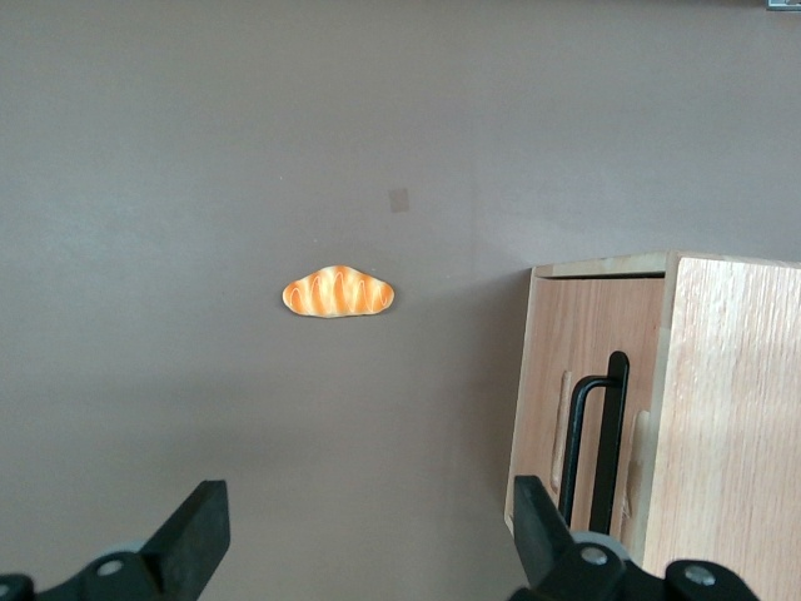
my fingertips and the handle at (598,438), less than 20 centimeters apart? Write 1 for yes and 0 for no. 0
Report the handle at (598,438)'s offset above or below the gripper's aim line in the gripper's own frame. down by 9.6 centimeters
